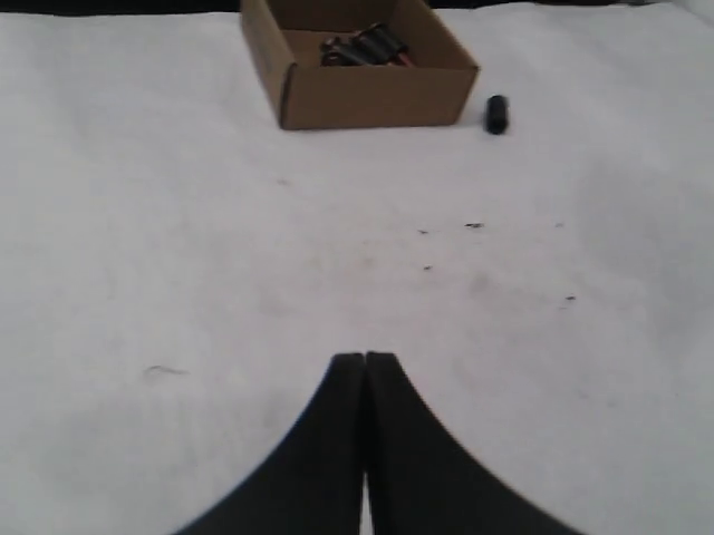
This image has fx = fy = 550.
(1) distance from the spot at pixel 45,143 to the spot at pixel 216,386 (cm)?
Solution: 19.6 cm
(2) Please determine how far apart the spot at pixel 250,242 and the spot at pixel 570,397 are. Measure in cm.
Solution: 19.3 cm
(3) Tell me how far into the scene the spot at pixel 216,386 sits, measured from the camera. Measure in cm.
Solution: 25.1 cm
(4) Okay, the spot at pixel 374,395 versus the spot at pixel 45,143: which one's closer to the camera?
Solution: The spot at pixel 374,395
(5) I need to know if the spot at pixel 588,112 is closer than 90 cm to the camera. Yes or no?
Solution: Yes
(6) Say whether the spot at pixel 570,397 is located less than 40 cm from the camera that shot this. Yes or no?
Solution: Yes
